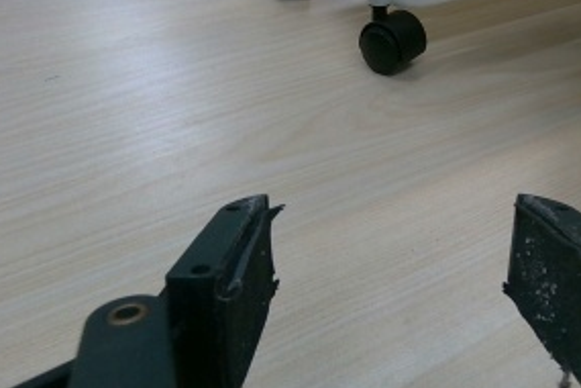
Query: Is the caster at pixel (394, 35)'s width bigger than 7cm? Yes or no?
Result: No.
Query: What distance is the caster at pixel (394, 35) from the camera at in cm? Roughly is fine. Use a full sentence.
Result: In this image, the depth of the caster at pixel (394, 35) is roughly 28cm.
